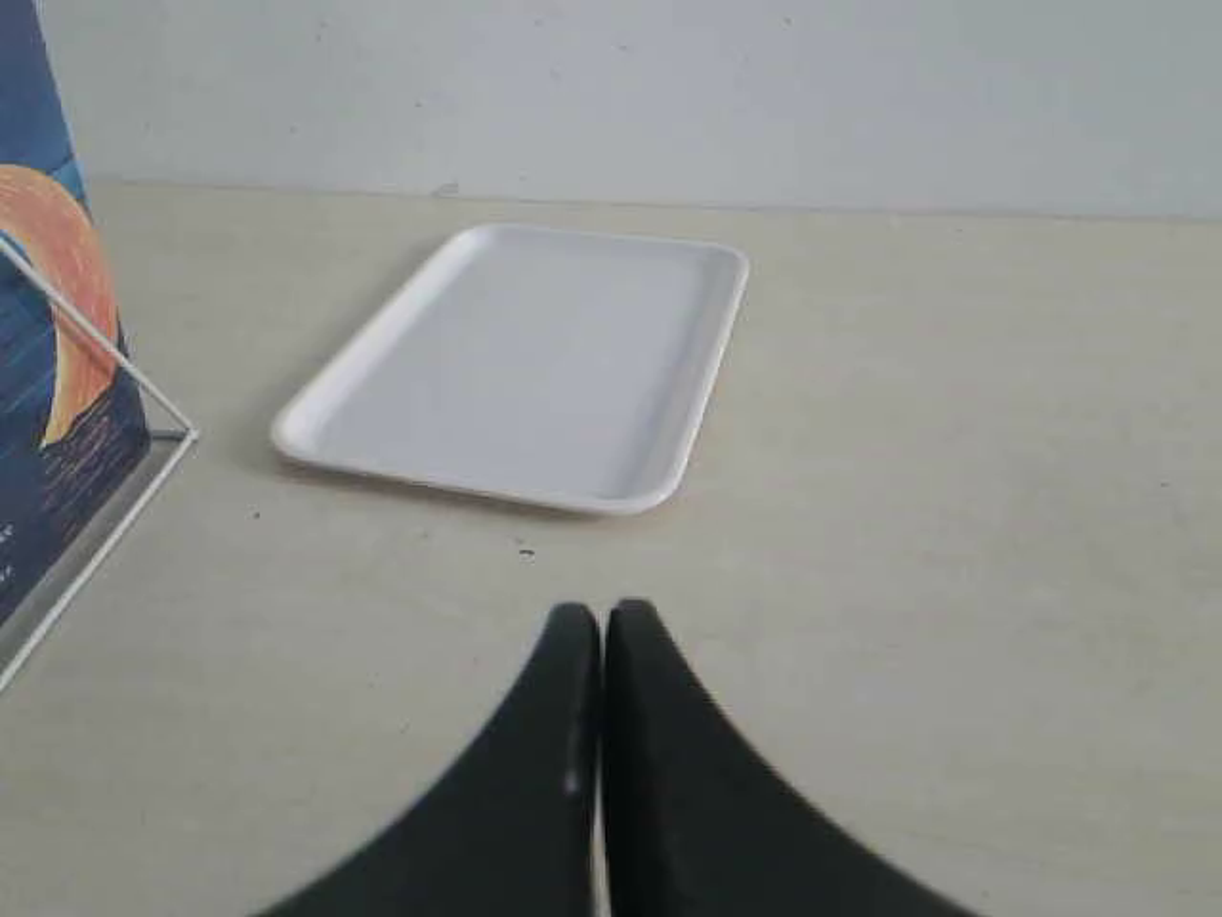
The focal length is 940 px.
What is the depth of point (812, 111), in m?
0.618
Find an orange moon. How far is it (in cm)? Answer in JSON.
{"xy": [65, 365], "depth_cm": 37.9}
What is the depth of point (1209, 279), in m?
0.562
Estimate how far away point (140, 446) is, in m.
0.436
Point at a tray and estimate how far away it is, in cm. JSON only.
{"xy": [526, 365], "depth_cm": 49.6}
